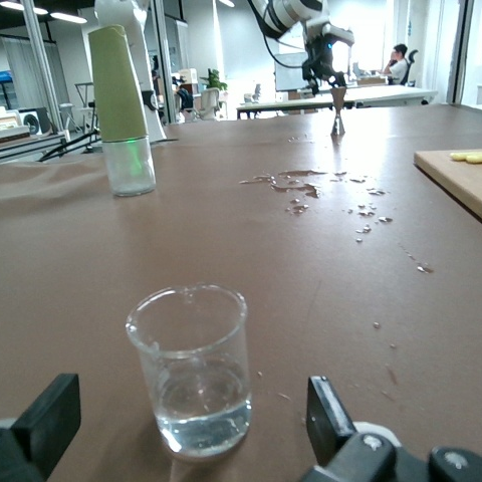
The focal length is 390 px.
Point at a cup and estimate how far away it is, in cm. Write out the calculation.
Location: (185, 330)
Opposite edges: (185, 286), (193, 458)
Span in the image = √((193 - 185)² + (458 - 286)²) = 172 px
True span ≈ 7.4 cm
Distance from the camera = focal length · true span / span in the image = 390 · 7.4 / 172 = 16.8 cm
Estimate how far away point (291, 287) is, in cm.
29.2
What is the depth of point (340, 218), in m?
0.420
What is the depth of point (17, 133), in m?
1.872
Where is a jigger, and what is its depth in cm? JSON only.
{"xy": [336, 90], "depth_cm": 100.3}
